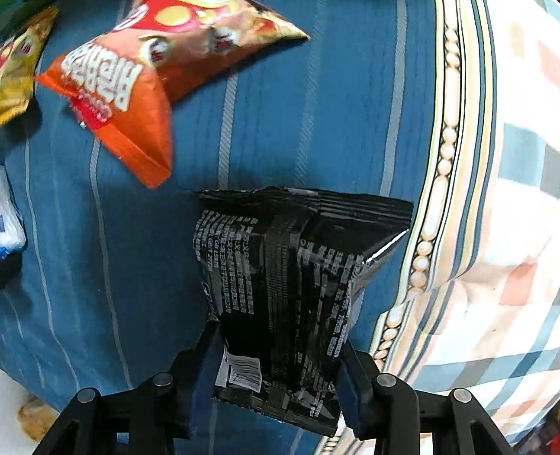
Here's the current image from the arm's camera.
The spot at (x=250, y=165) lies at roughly 5 inches from the camera.
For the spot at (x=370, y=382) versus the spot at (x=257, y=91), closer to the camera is the spot at (x=370, y=382).
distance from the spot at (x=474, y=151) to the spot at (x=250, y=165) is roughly 5 inches
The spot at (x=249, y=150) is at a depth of 5 inches.
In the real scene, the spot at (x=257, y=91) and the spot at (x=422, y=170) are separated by 3 inches, point to point.
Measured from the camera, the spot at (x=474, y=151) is 4 inches away.
